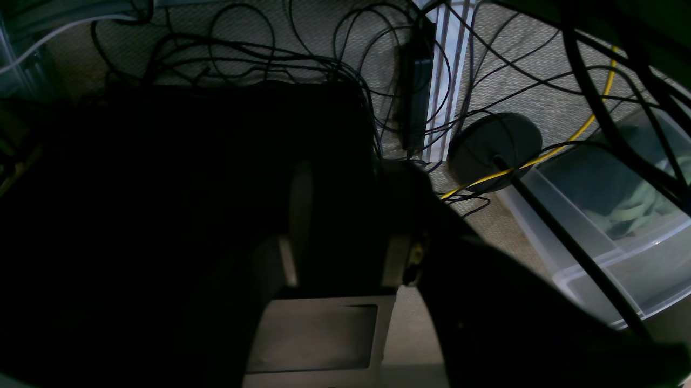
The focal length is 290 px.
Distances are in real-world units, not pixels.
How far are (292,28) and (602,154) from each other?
2.572 feet

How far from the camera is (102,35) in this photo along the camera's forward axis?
21.16 inches

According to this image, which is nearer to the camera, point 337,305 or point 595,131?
point 337,305

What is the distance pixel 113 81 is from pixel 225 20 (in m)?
0.275

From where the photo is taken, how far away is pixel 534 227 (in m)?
0.671

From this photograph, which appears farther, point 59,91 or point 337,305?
point 59,91

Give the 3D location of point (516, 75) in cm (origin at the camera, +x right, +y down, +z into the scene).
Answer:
(34.5, -25.5, 61.0)

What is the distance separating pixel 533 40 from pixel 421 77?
0.809ft

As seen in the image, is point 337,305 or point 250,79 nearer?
point 337,305

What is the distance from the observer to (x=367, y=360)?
0.998 ft

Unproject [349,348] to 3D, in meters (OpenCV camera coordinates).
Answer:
(-0.002, 0.149, 0.289)

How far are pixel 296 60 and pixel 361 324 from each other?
503mm

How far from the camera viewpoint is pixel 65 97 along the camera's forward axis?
59.2 cm

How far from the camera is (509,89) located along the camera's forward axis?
62.8cm

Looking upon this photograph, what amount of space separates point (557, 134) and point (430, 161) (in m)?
0.318

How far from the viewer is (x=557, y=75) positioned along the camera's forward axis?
2.012 feet

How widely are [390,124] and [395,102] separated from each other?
4.8 centimetres

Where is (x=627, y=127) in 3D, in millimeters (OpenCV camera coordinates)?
(679, -170, 710)

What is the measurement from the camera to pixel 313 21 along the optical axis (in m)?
0.530

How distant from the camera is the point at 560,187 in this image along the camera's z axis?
73.6 centimetres

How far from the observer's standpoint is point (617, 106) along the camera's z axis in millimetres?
687
